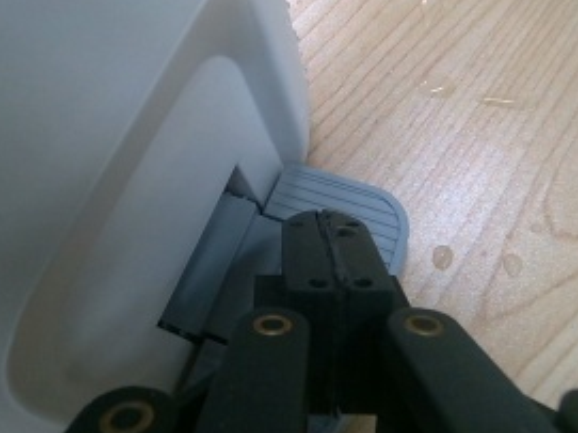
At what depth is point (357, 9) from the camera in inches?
6.33

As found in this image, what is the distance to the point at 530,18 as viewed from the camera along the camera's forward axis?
14.5 cm

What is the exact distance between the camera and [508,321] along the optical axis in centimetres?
11.0

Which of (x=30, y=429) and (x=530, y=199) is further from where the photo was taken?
(x=530, y=199)

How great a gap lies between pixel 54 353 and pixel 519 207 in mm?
111

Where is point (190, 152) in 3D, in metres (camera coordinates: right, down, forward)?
(-0.018, -0.012, 0.085)

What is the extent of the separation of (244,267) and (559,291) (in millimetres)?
75

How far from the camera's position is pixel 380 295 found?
75 mm

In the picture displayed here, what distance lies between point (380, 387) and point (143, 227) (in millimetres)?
47

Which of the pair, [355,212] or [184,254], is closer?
[184,254]

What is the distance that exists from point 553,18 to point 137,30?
0.447 feet

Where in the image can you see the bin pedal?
[355, 203]

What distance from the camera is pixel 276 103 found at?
107 mm

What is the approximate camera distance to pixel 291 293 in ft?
0.25

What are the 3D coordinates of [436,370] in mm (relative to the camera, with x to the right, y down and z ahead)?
(19, 20, 60)

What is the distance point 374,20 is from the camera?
157 mm

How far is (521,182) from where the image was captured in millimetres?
123

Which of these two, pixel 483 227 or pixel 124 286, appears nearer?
pixel 124 286
